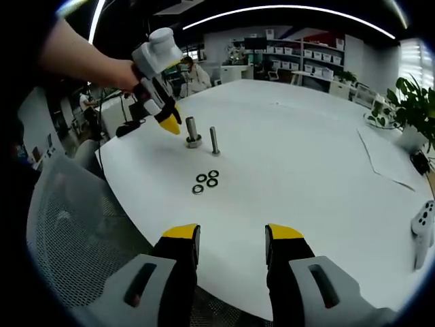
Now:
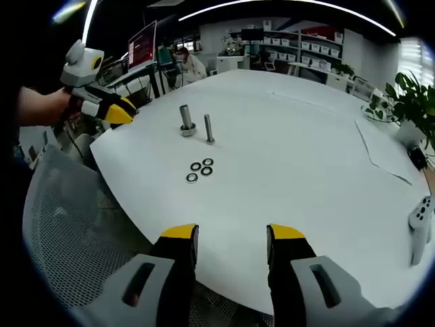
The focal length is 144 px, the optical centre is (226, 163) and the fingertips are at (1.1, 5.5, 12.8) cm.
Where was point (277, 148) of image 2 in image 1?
[281, 159]
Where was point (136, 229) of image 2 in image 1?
[141, 236]
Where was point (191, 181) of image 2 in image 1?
[196, 193]
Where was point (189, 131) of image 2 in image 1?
[195, 143]
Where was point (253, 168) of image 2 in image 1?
[258, 180]
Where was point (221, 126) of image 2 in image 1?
[226, 138]
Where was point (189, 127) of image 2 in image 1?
[195, 138]
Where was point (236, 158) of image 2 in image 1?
[241, 170]
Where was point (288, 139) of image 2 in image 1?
[292, 150]
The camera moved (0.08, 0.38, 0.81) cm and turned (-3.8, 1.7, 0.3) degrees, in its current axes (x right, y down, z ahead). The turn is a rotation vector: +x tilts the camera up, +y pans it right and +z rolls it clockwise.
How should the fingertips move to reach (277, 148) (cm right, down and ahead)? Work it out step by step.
Match in image 1: (281, 159)
Lens distortion: small
With the camera's turn undone = (281, 159) rotated by (3.8, -1.7, -0.3) degrees = (276, 149)
Shift in x = 276 - 277 = -1 px, too small to triangulate
Depth ≈ 25.9 cm
Right of the camera ≈ 9.7 cm
Down from the camera ≈ -2.8 cm
Offset = (right, down, depth) - fingertips = (9.7, -2.8, 25.9) - (1.1, 5.5, 12.8) = (8.6, -8.3, 13.1) cm
Would the fingertips close on that exact spot? no
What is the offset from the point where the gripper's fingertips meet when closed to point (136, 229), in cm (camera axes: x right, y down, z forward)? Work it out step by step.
Match in image 1: (141, 236)
Lens distortion: too large to triangulate
Depth ≈ 16.1 cm
Right of the camera ≈ -13.0 cm
Down from the camera ≈ 9.5 cm
Offset = (right, down, depth) - fingertips = (-13.0, 9.5, 16.1) - (1.1, 5.5, 12.8) = (-14.1, 4.0, 3.3) cm
Would the fingertips close on that exact spot? no
